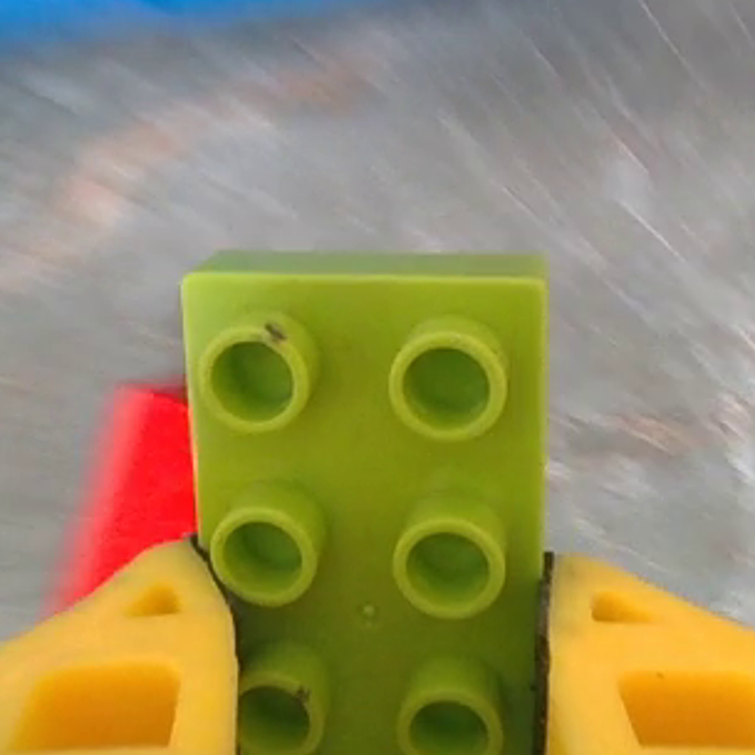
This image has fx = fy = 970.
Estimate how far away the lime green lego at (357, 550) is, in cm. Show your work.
Real size ~ 2.9 cm
Endpoints: (206, 550), (543, 550)
Size in the image = 543 - 206 = 337 px
Distance = focal length * real size / size in the image = 970 * 2.9 / 337 = 8.3 cm
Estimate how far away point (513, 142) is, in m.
0.22
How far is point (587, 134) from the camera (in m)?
0.21
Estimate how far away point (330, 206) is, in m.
0.23
